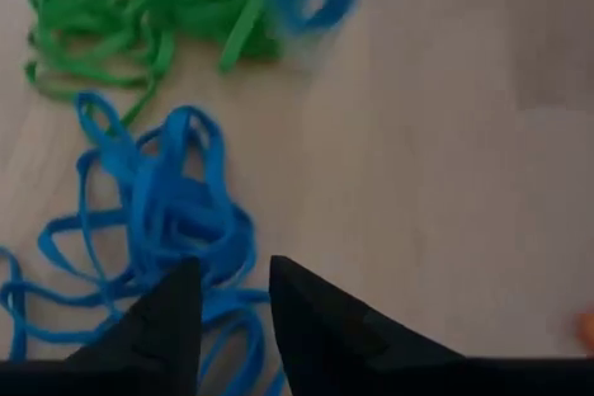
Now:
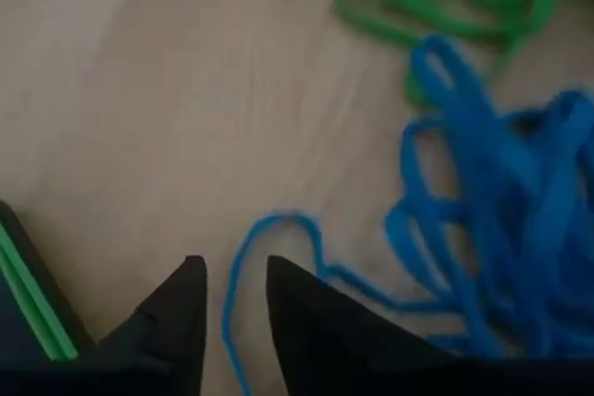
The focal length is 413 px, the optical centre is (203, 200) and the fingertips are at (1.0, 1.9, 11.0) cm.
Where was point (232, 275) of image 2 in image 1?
out of view
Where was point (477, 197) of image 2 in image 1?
[126, 203]
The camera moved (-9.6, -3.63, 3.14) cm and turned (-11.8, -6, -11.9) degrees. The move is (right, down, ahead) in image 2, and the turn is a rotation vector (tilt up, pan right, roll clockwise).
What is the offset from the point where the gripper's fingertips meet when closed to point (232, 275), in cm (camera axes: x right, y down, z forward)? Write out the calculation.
Same point in image 1: out of view, so can't triangulate
Depth ≈ 13.9 cm
Right of the camera = (x - centre x) · depth / focal length = (232 - 203) · 13.9 / 413 = 1.0 cm
Down from the camera = (y - centre y) · depth / focal length = (275 - 200) · 13.9 / 413 = 2.5 cm
From the fingertips = (right, down, depth) - fingertips = (1.0, 2.5, 13.9) - (1.0, 1.9, 11.0) = (0.0, 0.6, 2.9) cm
Would the fingertips close on that exact spot? no
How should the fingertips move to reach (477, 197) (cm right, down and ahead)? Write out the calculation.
Same point in image 1: (126, 203)
Lens distortion: small
Corrected for the turn = (126, 203) rotated by (11.8, 6, 11.9) degrees = (179, 106)
Disparity in x = 179 - 477 = -298 px
Pixels from centre = 179 - 203 = -24 px
Depth = (focal length · move right - pixels from centre · move ahead) / disparity = (413 · (-9.6) - (-24) · 3.14) / (-298) = (-3964.8 - (-75.36)) / (-298) = -3889.44 / (-298) = 13.1 cm
Right of the camera ≈ 8.9 cm
Down from the camera ≈ -0.1 cm
From the fingertips = (right, down, depth) - fingertips = (8.9, -0.1, 13.1) - (1.0, 1.9, 11.0) = (7.9, -2.0, 2.1) cm
Would the fingertips close on that exact spot? no
